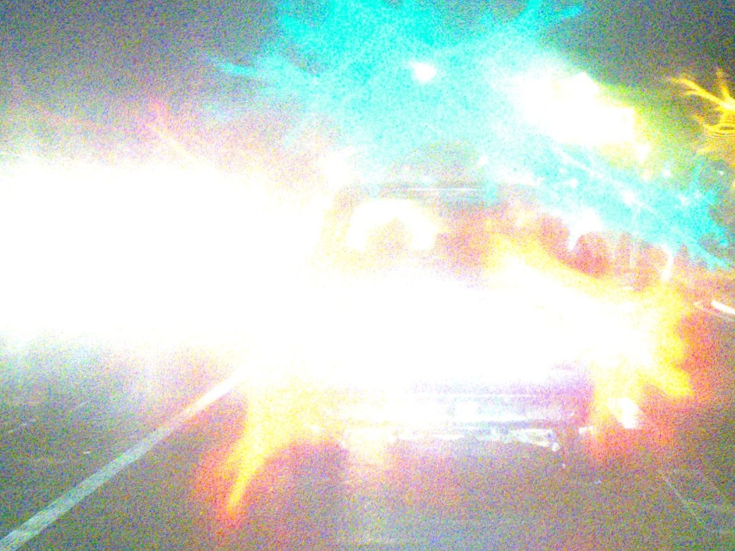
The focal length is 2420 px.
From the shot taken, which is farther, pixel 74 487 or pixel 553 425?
pixel 74 487

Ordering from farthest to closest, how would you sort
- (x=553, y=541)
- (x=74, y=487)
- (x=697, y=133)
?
(x=697, y=133), (x=74, y=487), (x=553, y=541)

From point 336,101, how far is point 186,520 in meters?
2.31

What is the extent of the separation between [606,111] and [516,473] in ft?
166

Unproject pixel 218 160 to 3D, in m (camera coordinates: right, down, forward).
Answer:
(-0.78, -0.60, 12.67)

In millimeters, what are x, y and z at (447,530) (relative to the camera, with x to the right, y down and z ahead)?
(416, 1307, 12505)

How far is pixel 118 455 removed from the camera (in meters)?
15.3

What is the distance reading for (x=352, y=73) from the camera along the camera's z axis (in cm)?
1257

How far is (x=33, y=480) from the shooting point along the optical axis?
13.9 m

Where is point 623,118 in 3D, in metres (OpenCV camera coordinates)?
(6.63, -4.06, 62.54)

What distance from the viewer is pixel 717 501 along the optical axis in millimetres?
12710

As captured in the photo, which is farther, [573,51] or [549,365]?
[573,51]

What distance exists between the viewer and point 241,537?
38.6 feet

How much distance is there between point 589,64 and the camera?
6259 cm

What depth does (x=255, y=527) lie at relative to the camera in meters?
11.9

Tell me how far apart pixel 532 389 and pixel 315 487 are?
1240 mm

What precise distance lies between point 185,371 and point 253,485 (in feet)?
2.29

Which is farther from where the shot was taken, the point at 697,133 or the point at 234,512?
the point at 697,133

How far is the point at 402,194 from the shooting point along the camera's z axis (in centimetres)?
1273

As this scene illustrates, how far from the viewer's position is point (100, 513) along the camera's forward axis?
40.8 ft

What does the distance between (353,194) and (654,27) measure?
5055cm

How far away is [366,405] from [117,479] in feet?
6.68

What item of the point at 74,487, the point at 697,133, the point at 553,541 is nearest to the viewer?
the point at 553,541
